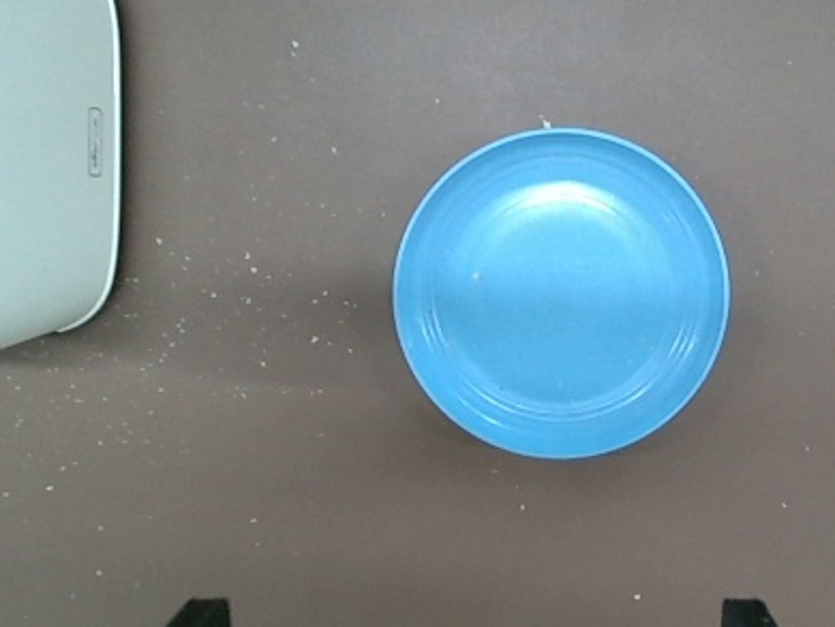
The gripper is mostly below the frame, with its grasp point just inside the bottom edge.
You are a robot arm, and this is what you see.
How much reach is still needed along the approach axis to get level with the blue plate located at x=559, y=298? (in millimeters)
roughly 349 mm
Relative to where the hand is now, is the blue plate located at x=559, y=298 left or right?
right
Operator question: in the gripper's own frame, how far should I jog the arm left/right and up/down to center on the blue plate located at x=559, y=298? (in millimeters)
right 27 mm; up 34 mm
